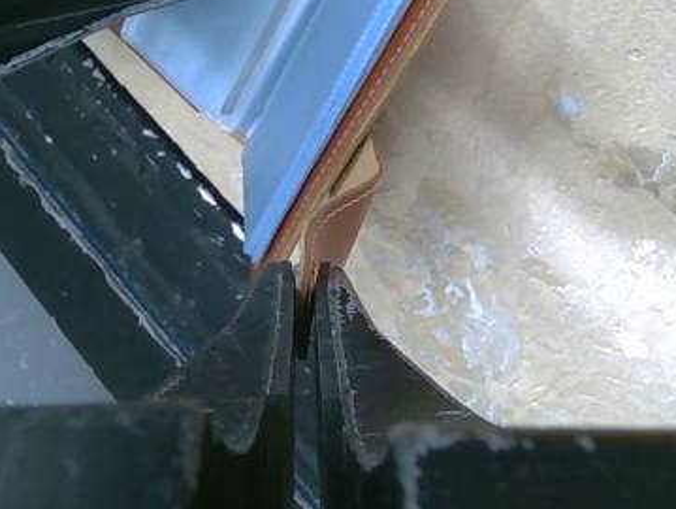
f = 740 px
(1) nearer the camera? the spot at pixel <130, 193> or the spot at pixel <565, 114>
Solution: The spot at pixel <565, 114> is closer to the camera.
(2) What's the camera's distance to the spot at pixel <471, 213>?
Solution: Around 0.224 m.
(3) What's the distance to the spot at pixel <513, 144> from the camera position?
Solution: Approximately 0.211 m.
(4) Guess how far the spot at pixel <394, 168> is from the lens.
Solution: Maybe 0.233 m.
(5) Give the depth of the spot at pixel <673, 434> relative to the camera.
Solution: Around 0.034 m.
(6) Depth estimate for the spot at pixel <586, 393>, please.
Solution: It's 0.224 m away.
